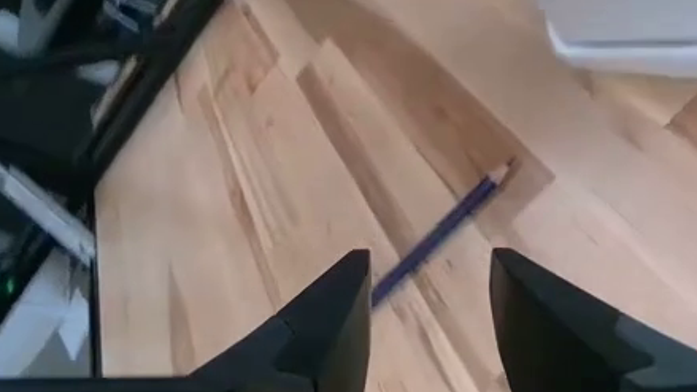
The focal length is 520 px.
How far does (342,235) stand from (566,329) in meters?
0.250

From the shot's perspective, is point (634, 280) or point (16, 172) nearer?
point (634, 280)

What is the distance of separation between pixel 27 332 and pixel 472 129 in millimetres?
3465

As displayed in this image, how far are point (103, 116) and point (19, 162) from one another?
0.110 meters

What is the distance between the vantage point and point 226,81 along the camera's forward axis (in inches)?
19.88

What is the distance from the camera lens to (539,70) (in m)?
0.252

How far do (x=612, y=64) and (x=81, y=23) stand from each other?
0.997 m

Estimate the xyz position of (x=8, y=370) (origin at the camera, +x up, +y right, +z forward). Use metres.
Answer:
(-1.003, -1.949, 3.127)

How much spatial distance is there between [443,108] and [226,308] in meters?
0.213

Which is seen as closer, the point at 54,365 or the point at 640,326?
the point at 640,326

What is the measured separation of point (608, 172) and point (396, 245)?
117mm

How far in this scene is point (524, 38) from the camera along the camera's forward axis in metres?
0.265

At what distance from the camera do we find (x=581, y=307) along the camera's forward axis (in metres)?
0.076

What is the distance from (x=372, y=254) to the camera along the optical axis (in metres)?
0.294

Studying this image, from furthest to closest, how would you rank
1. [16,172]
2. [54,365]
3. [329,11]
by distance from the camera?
[54,365] > [16,172] > [329,11]

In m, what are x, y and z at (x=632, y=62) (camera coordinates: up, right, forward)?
(0.055, 0.118, 0.203)

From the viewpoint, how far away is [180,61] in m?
0.608

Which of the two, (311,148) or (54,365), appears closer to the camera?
(311,148)

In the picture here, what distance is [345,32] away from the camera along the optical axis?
38.7cm

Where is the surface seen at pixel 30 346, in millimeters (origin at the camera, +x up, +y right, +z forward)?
(-866, -1822, 3117)

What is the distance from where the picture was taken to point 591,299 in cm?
7.9

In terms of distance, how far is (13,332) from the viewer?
3034mm

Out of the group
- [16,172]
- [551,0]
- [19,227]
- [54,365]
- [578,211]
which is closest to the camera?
[551,0]
